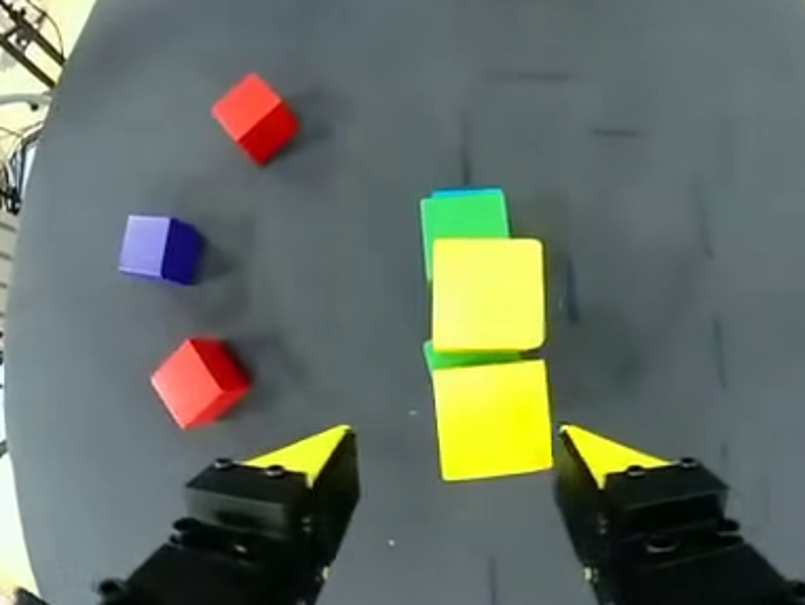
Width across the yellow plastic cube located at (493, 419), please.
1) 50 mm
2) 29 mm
2
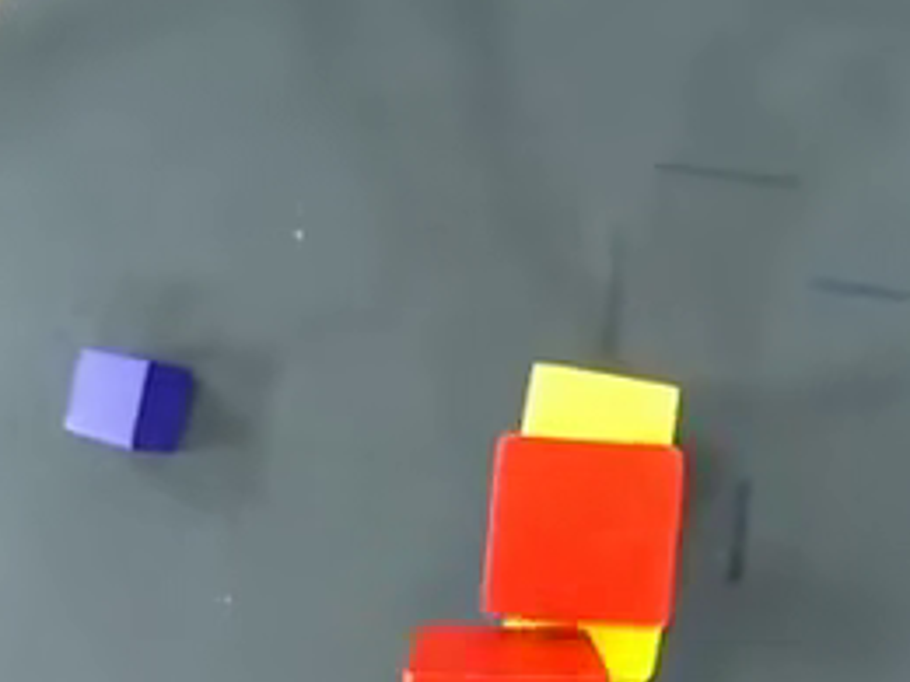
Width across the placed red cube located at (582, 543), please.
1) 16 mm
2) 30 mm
2
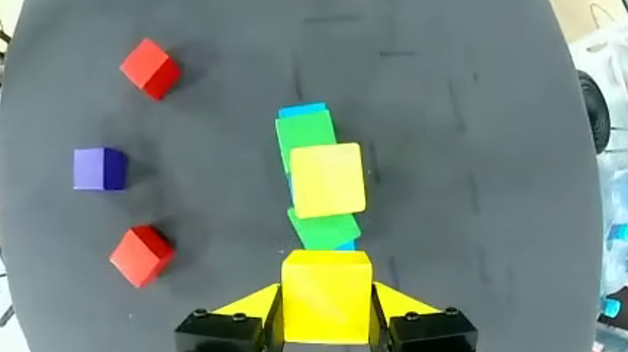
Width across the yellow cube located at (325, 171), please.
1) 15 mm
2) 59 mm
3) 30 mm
3
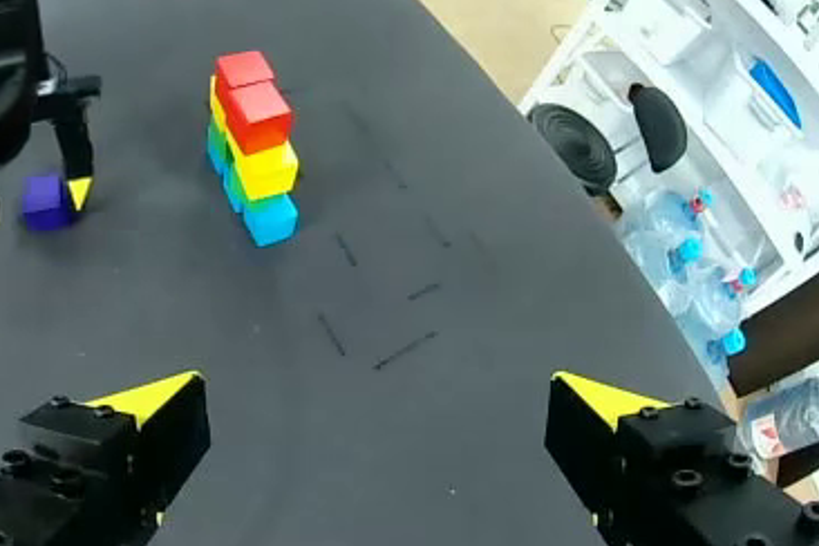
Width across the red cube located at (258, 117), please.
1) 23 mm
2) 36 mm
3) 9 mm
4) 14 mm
2
